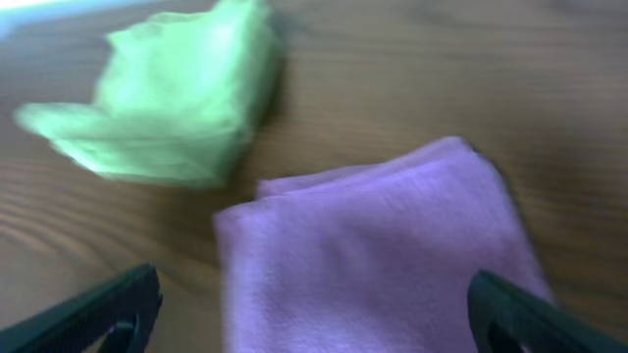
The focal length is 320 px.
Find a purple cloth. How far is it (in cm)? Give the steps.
Position in the image: (360, 245)
Edge pixels: (225, 301), (522, 230)
Span in the image = √((522 − 225)² + (301 − 230)²) = 305 px
Actual span ≈ 17.1 cm
Distance from the camera = focal length × actual span ÷ span in the image = 320 × 17.1 ÷ 305 = 17.9 cm
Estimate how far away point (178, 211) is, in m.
0.234
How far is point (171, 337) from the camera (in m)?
0.191
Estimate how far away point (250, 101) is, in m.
0.232
